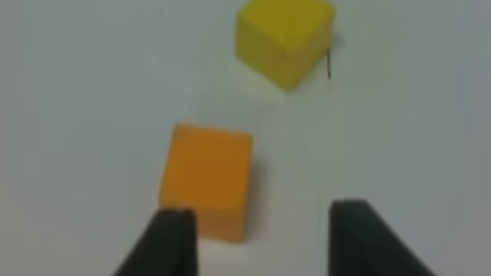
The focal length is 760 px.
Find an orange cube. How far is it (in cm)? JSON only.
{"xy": [205, 179], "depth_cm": 35.9}
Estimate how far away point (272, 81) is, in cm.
43.6
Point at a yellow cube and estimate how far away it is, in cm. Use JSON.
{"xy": [284, 30], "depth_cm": 40.9}
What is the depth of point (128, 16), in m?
0.465
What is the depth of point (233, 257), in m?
0.376
